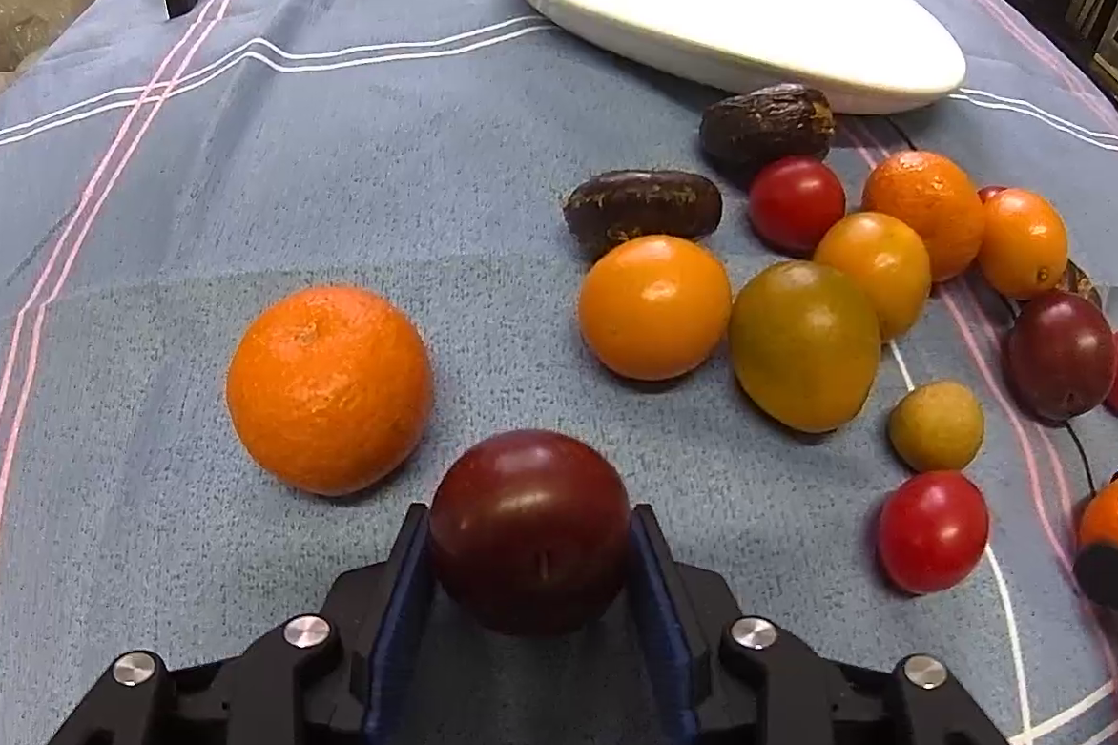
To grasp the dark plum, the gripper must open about 3.4 cm.
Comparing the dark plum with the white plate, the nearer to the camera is the dark plum.
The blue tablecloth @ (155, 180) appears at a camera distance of 18.6 cm.
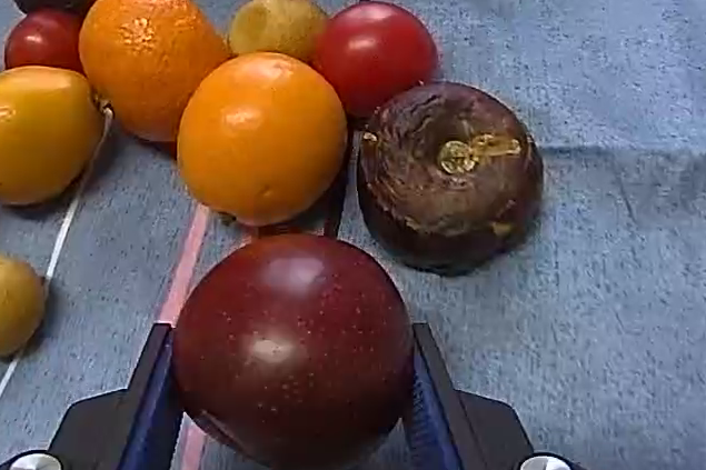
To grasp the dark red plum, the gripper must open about 3.8 cm.
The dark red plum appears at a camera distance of 9.7 cm.
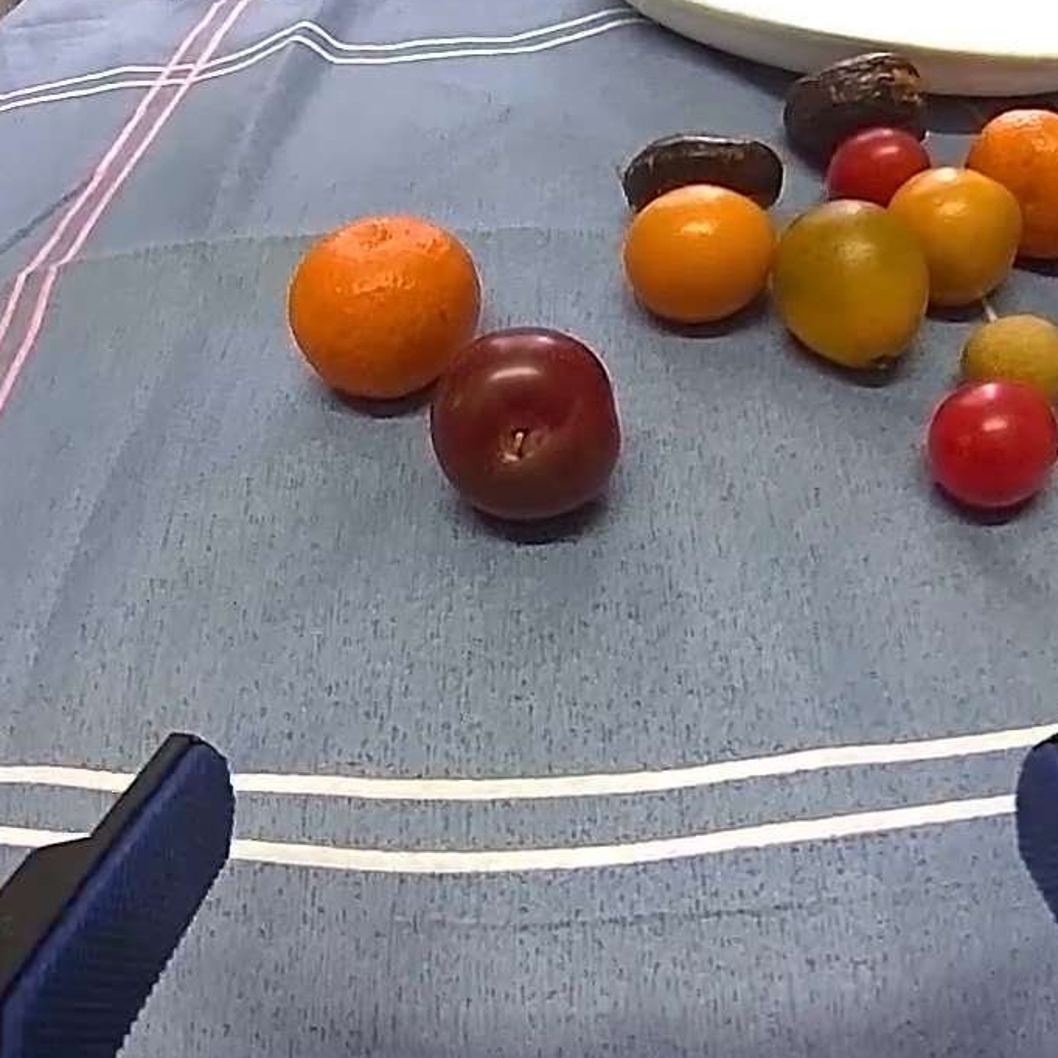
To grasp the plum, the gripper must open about 3.7 cm.
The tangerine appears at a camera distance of 20.3 cm.
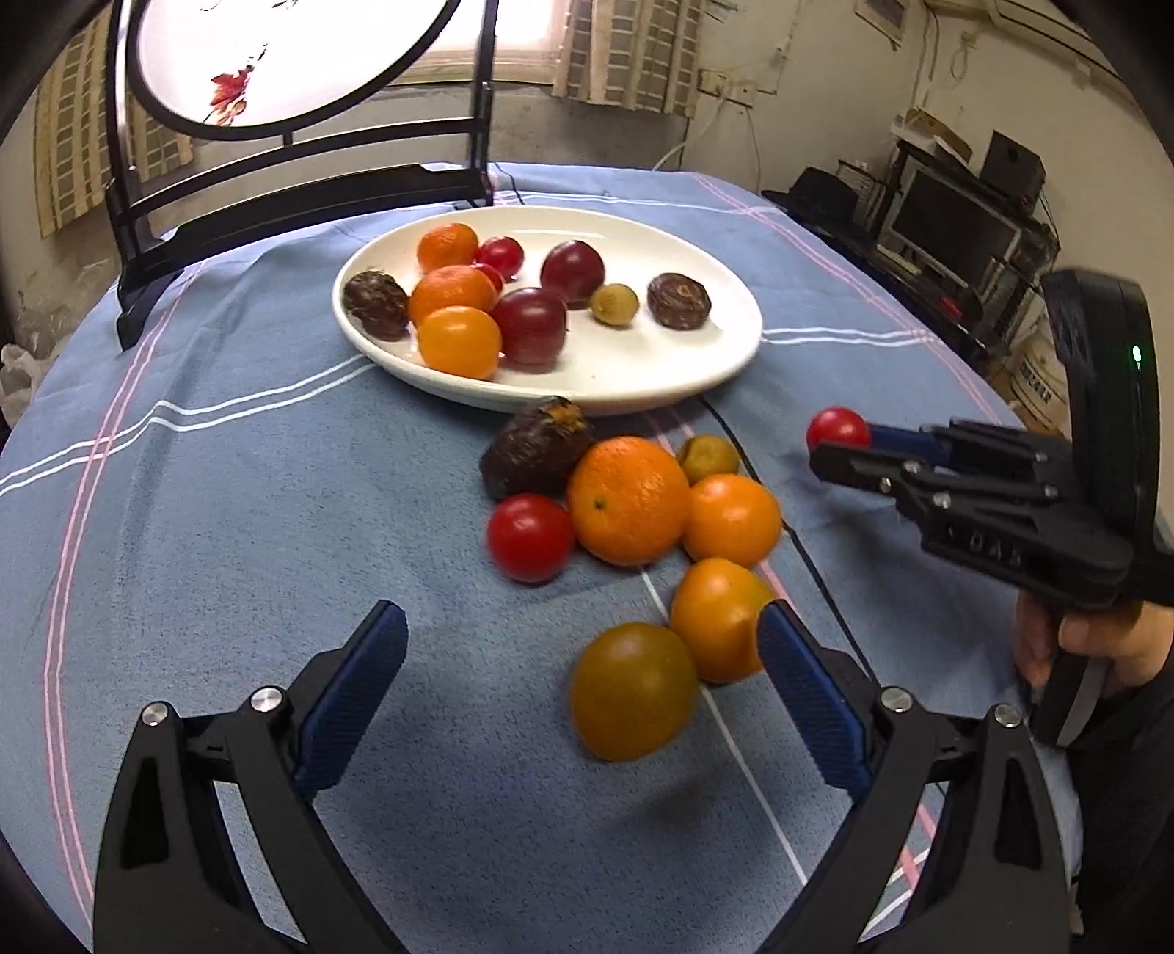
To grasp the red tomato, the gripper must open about 2.9 cm.
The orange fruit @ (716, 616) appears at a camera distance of 12.6 cm.
